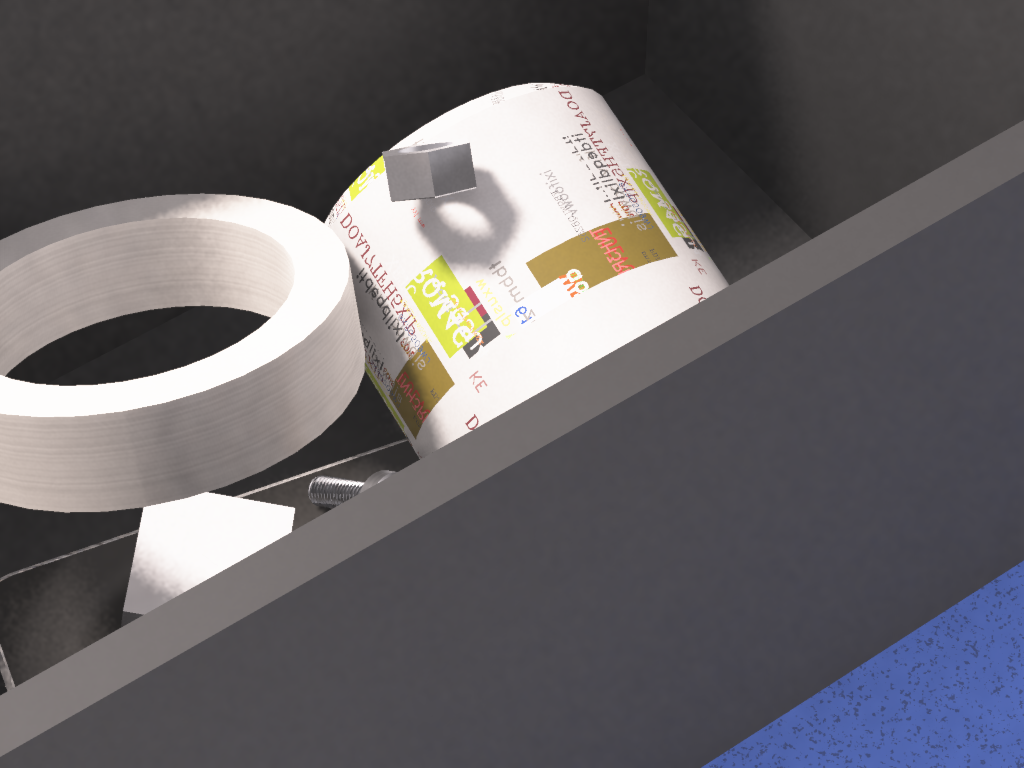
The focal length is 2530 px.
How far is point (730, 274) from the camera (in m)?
0.695
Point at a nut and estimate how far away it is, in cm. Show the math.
Location: (429, 170)
Edge pixels: (386, 177), (472, 163)
Size in the image = √((472 - 386)² + (177 - 163)²) = 87 px
True size ≈ 1.9 cm
Depth = focal length · true size / size in the image = 2530 · 1.9 / 87 = 55.3 cm
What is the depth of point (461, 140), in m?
0.565
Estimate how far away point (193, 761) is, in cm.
45.7
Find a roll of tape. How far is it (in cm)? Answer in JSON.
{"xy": [196, 403], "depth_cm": 52.9}
